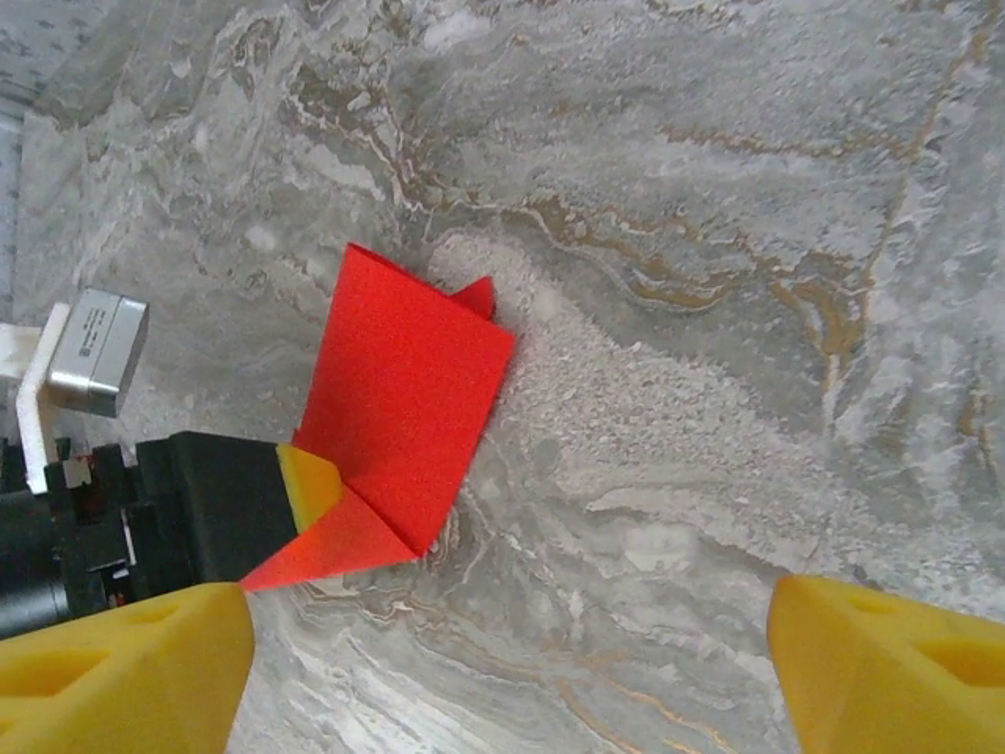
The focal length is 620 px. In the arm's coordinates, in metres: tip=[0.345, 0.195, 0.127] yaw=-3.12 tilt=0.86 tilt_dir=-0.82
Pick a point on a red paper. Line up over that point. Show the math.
Red paper: at (413, 360)
Where the gripper would land: (739, 543)
Gap right in the image ≈ -0.121 m
Gap up in the image ≈ 0.068 m
Image right, in the arm's axes = (cos(yaw), sin(yaw)) = (cos(-3.12), sin(-3.12)) = (-1.000, -0.022)
Image up, in the arm's axes = (-sin(yaw), cos(yaw)) = (0.022, -1.000)
Move = gap right × image right + gap up × image up = -0.121 × (-1.000, -0.022) + 0.068 × (0.022, -1.000) = (0.122, -0.065) m
Goal = tip + move = (0.345, 0.195) + (0.122, -0.065) = (0.467, 0.130) m
Length of the move = √(0.122² + (-0.065)²) = 0.138 m
Lined up to begin with (within 0.02 m)? 0.138 ≥ 0.02, so no
